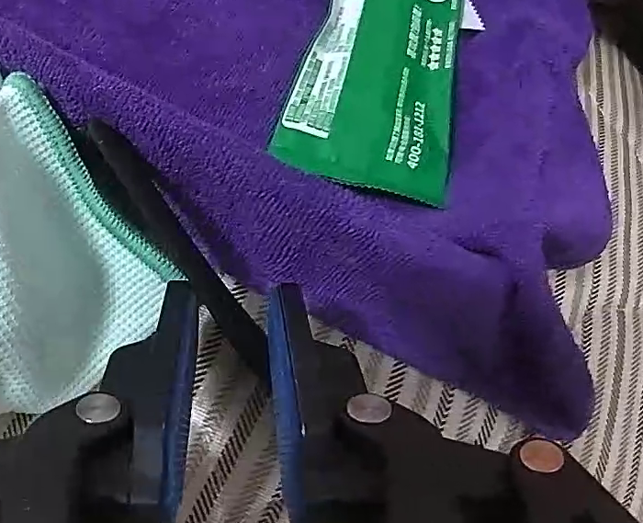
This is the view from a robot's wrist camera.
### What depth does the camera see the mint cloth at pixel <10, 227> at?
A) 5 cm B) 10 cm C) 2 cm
B)

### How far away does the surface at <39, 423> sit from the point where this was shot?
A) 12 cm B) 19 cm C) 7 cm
C)

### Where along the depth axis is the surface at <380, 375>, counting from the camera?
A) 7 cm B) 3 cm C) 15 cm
C)

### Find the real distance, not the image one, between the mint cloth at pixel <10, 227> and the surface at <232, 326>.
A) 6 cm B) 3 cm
A)

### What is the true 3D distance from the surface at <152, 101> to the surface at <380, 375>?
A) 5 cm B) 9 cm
B)

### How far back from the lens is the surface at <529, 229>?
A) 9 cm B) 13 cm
B)

